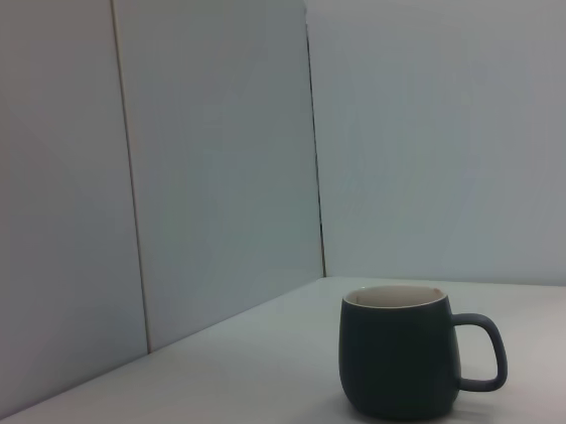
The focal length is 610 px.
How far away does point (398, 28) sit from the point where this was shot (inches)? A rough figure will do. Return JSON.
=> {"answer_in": 35}
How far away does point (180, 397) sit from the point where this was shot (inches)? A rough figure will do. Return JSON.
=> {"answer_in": 21}
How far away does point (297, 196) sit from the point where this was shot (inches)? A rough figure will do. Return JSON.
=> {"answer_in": 37}
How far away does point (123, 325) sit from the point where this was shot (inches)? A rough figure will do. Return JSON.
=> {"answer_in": 25}
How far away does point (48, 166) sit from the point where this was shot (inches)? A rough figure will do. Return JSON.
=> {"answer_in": 22}
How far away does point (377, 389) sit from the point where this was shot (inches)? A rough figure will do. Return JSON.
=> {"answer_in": 18}
